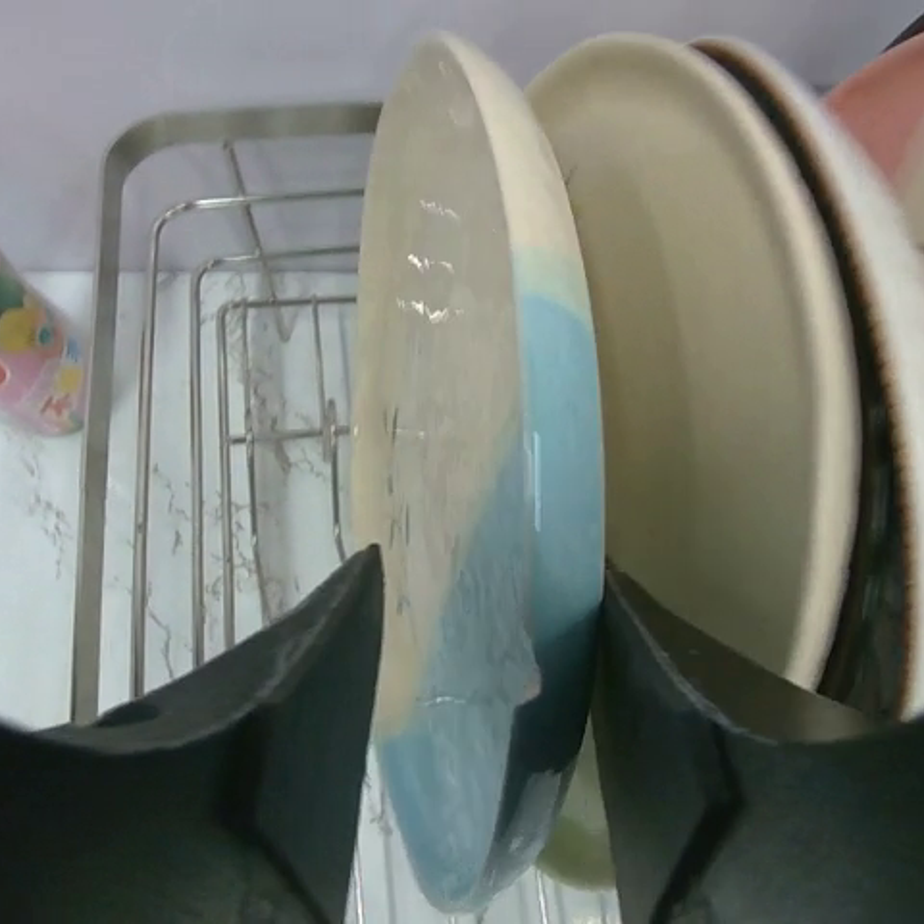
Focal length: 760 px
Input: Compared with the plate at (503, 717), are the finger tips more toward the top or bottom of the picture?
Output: top
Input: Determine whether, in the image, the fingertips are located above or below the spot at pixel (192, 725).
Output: above
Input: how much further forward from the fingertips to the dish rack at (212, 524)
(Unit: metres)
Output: 0.103
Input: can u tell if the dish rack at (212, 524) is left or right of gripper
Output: left
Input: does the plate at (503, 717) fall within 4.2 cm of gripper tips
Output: yep
